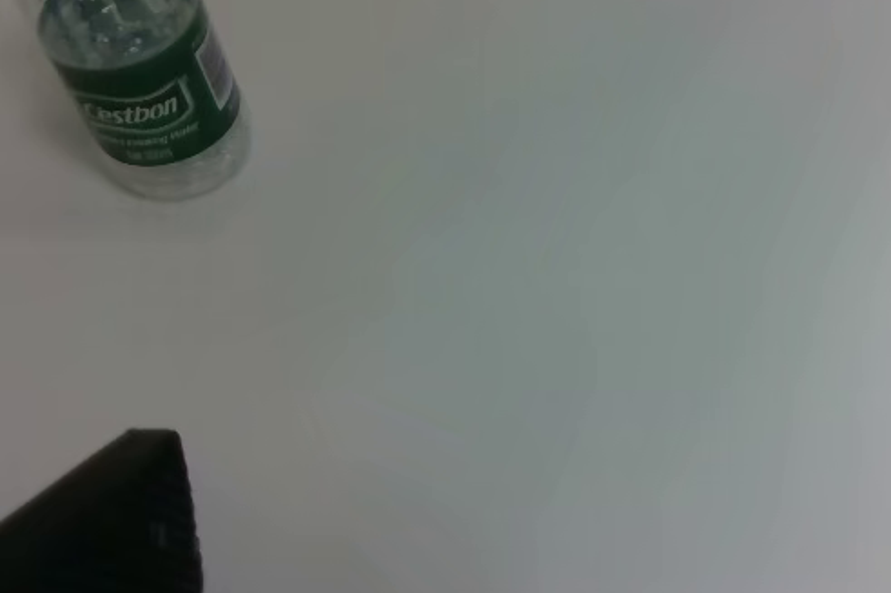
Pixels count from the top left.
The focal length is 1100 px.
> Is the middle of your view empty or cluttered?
The middle of my view is empty.
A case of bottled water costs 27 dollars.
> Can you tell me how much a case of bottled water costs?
A case of bottled water costs 27 dollars.
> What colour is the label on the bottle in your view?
Dark green
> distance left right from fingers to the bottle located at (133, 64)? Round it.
left 14 cm
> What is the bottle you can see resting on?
A plain, pale surface
